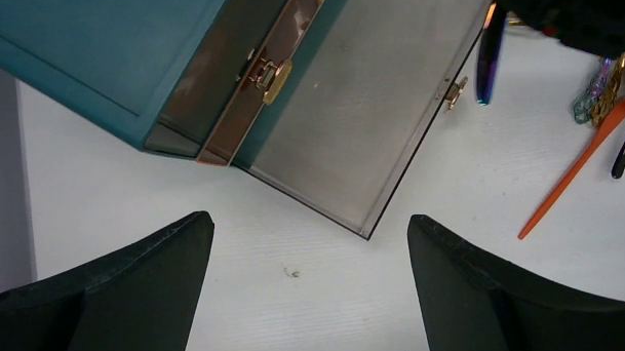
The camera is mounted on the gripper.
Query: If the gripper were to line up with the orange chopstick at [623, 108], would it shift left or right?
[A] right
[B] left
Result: A
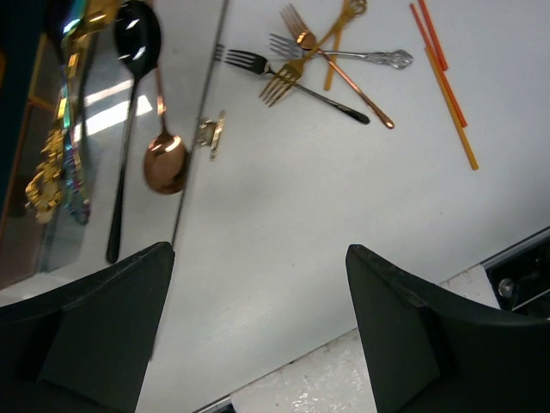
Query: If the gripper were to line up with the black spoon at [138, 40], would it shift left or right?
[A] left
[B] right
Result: A
